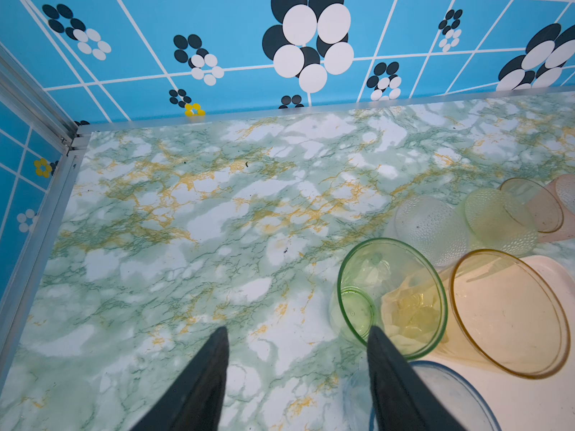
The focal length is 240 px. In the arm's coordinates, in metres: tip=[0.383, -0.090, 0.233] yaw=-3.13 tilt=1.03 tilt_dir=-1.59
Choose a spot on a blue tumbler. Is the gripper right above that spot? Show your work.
Blue tumbler: at (467, 399)
Spot straight below the gripper: (284, 356)
Offset right in the image ≈ 0.119 m
Offset up in the image ≈ -0.027 m
Image right, in the arm's axes = (cos(yaw), sin(yaw)) = (cos(-3.13), sin(-3.13)) = (-1.000, -0.012)
Image up, in the arm's axes = (-sin(yaw), cos(yaw)) = (0.012, -1.000)
Move = offset right × image right + offset up × image up = 0.119 × (-1.000, -0.012) + (-0.027) × (0.012, -1.000) = (-0.119, 0.026) m
Goal = tip + move = (0.383, -0.090) + (-0.119, 0.026) = (0.264, -0.064) m
Length of the move = √((-0.119)² + 0.026²) = 0.122 m
Lined up (within 0.02 m)? 0.122 ≥ 0.02, so no
